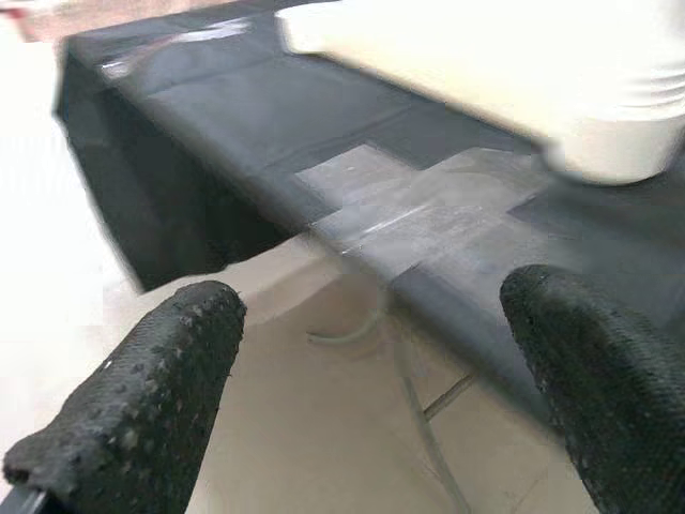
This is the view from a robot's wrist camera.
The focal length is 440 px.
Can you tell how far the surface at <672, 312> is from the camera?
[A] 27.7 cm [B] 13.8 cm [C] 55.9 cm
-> B
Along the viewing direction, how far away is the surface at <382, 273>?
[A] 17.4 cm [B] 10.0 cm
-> A
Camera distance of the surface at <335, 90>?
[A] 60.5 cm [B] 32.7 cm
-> B
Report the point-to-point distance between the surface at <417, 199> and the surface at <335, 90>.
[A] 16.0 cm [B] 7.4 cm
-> A
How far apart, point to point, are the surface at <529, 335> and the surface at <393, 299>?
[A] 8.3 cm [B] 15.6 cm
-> A
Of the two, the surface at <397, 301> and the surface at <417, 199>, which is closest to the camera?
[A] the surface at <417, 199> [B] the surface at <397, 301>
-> B
